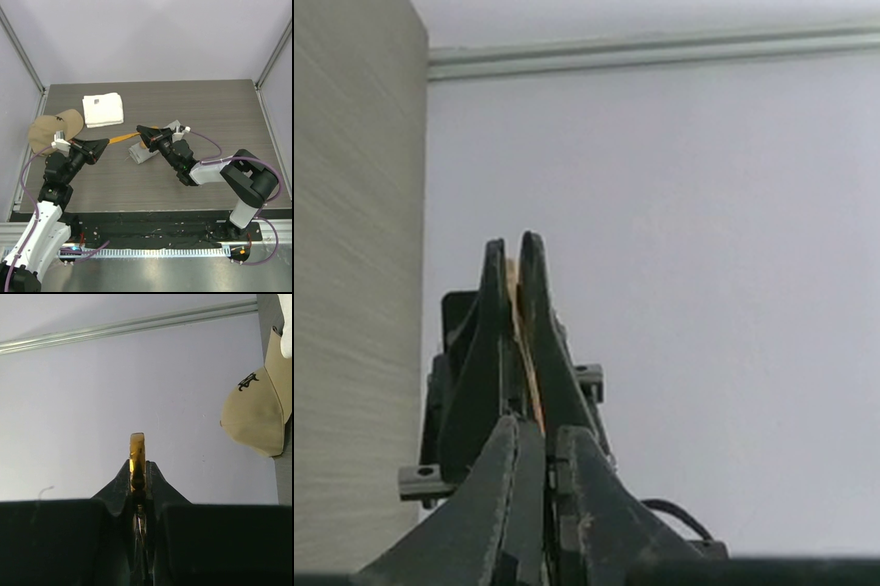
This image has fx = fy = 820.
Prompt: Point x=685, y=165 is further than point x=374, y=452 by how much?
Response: 225 mm behind.

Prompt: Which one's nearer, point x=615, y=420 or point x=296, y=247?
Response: Point x=296, y=247 is closer.

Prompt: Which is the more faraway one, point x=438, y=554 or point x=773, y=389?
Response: Looks like point x=773, y=389.

